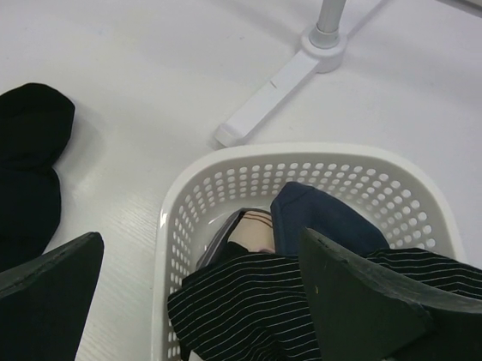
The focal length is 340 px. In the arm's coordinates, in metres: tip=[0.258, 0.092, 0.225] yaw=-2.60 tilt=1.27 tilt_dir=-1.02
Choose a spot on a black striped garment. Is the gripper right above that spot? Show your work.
Black striped garment: at (240, 314)
Spot straight below the gripper: (206, 272)
Error right in the picture ≈ 0.022 m
Error up in the picture ≈ -0.027 m
Picture right, in the arm's axes = (cos(yaw), sin(yaw)) = (cos(-2.60), sin(-2.60)) = (-0.857, -0.516)
Picture up, in the arm's axes = (-sin(yaw), cos(yaw)) = (0.516, -0.857)
Move = error right × picture right + error up × picture up = 0.022 × (-0.857, -0.516) + (-0.027) × (0.516, -0.857) = (-0.033, 0.012) m
New position = tip + move = (0.258, 0.092) + (-0.033, 0.012) = (0.225, 0.104) m
Length of the move = √((-0.033)² + 0.012²) = 0.035 m
Lined up (within 0.02 m)? 0.035 ≥ 0.02, so no
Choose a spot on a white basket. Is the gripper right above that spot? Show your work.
White basket: at (372, 179)
Spot straight below the gripper: (206, 272)
Error right in the picture ≈ 0.151 m
Error up in the picture ≈ 0.091 m
Picture right, in the arm's axes = (cos(yaw), sin(yaw)) = (cos(-2.60), sin(-2.60)) = (-0.857, -0.516)
Picture up, in the arm's axes = (-sin(yaw), cos(yaw)) = (0.516, -0.857)
Move = error right × picture right + error up × picture up = 0.151 × (-0.857, -0.516) + 0.091 × (0.516, -0.857) = (-0.082, -0.156) m
New position = tip + move = (0.258, 0.092) + (-0.082, -0.156) = (0.176, -0.064) m
Length of the move = √((-0.082)² + (-0.156)²) = 0.176 m
Lined up (within 0.02 m)? 0.176 ≥ 0.02, so no
